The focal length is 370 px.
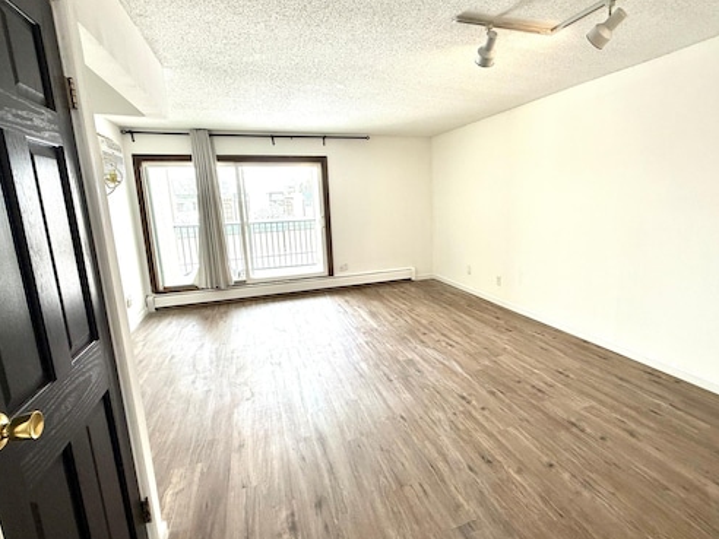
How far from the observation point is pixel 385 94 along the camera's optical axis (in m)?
3.31

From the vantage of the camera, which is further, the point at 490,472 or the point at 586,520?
the point at 490,472

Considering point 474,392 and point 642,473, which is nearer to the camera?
point 642,473

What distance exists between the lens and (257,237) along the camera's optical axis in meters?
6.16

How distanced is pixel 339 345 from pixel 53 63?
2.85 meters

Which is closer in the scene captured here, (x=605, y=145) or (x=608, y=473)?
(x=608, y=473)

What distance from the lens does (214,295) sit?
5.30 meters

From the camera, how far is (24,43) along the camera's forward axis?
100cm

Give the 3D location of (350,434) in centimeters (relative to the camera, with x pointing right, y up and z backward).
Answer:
(-4, -98, -221)

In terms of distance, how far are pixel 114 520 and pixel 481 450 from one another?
1620 mm

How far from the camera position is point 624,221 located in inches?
110

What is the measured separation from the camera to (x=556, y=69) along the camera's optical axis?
2678mm

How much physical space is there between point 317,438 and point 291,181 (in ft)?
13.8

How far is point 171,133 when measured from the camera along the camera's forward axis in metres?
4.89

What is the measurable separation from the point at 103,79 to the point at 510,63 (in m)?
2.54

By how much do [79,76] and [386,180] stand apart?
4.73m

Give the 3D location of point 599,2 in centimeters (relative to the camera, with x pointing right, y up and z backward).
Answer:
(121, 134, -169)

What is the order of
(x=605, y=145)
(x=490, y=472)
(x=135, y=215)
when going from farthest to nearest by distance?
1. (x=135, y=215)
2. (x=605, y=145)
3. (x=490, y=472)

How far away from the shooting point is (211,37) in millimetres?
2178

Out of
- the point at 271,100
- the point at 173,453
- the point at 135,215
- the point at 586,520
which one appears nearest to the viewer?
the point at 586,520

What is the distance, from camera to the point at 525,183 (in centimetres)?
386

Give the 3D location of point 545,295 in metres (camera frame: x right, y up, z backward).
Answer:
(2.00, -0.28, -3.72)

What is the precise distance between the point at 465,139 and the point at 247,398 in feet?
13.5
